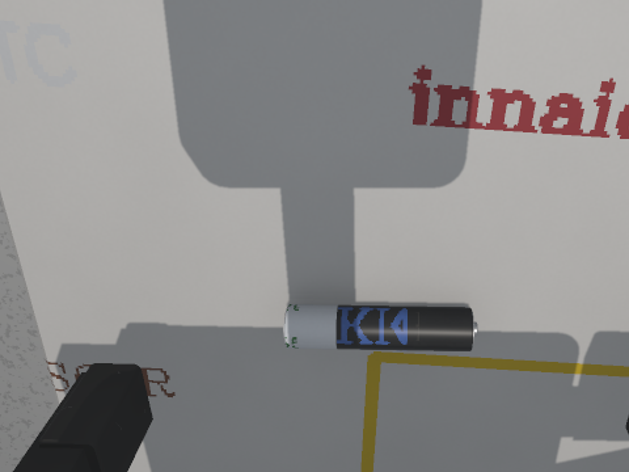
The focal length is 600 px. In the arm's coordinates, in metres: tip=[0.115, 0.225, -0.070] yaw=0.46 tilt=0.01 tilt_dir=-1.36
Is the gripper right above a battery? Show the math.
Battery: at (379, 328)
Spot straight below the gripper: (390, 350)
Gap right in the image ≈ -0.003 m
Gap up in the image ≈ 0.007 m
Image right, in the arm's axes = (cos(yaw), sin(yaw)) = (cos(0.46), sin(0.46)) = (0.896, 0.444)
Image up, in the arm's axes = (-sin(yaw), cos(yaw)) = (-0.444, 0.896)
Move = gap right * image right + gap up * image up = -0.003 * (0.896, 0.444) + 0.007 * (-0.444, 0.896) = (-0.006, 0.005) m
New position = tip + move = (0.115, 0.225) + (-0.006, 0.005) = (0.109, 0.230) m
Distance to move = sqrt((-0.006)^2 + 0.005^2) = 0.008 m
Lined up (within 0.02 m)? 0.008 < 0.02, so yes
